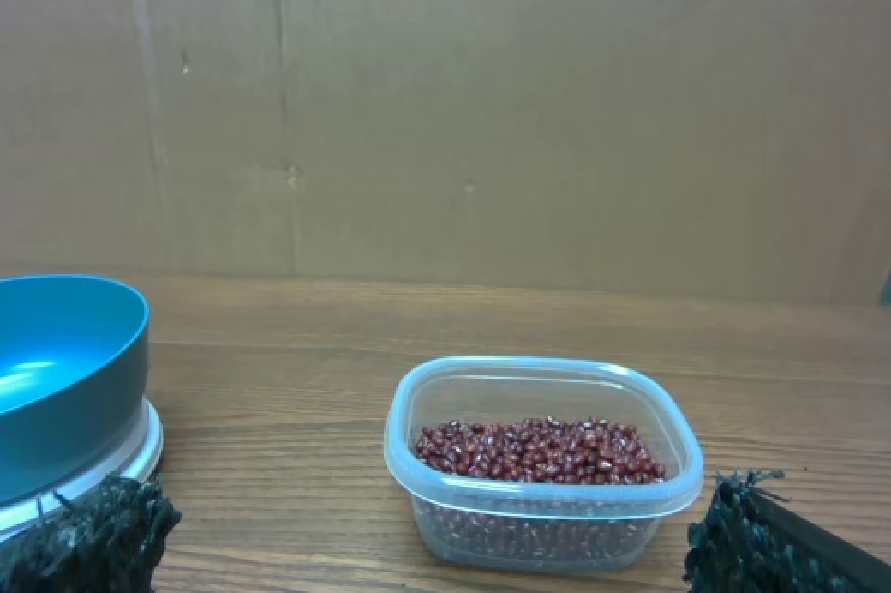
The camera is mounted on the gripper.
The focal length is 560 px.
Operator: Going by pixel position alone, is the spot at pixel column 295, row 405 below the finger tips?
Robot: no
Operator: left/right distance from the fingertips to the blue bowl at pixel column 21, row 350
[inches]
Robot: left: 11.0
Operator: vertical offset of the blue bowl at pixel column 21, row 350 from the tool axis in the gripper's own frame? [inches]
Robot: down: 4.3
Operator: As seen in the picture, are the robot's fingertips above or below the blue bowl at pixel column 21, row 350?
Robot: below
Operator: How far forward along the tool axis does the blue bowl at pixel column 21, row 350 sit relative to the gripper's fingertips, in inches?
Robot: 9.7
